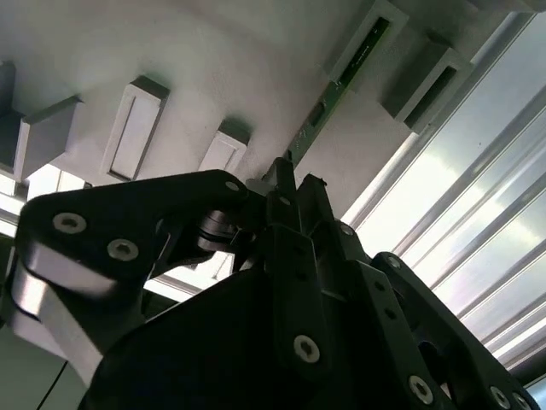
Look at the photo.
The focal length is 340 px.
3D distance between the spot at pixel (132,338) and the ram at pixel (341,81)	5.1in
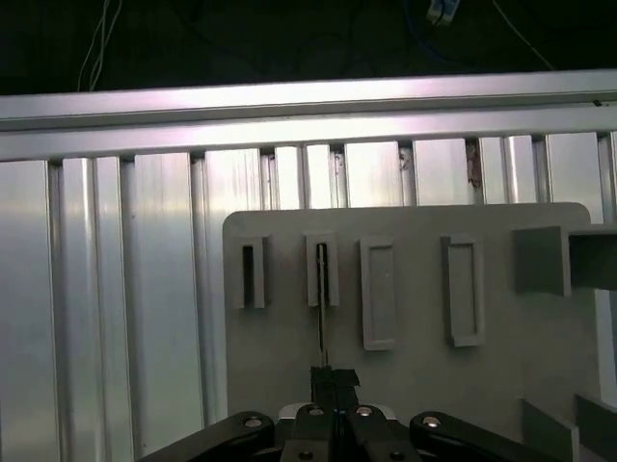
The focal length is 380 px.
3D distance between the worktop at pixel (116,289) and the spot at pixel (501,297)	8.5in
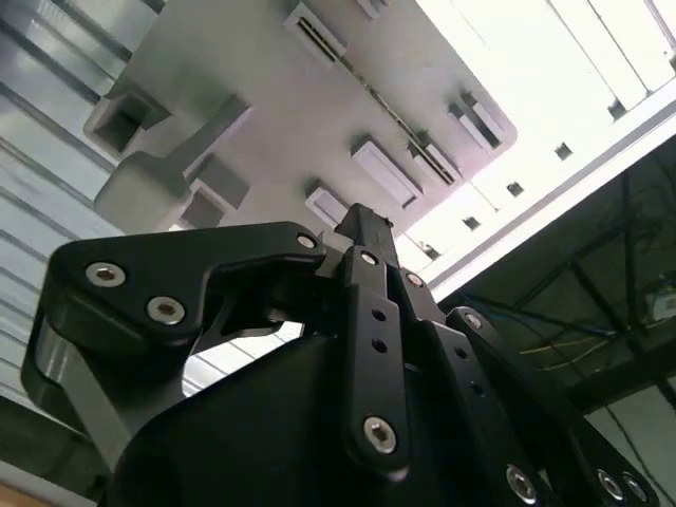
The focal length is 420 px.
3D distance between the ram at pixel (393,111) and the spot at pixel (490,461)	9.5in
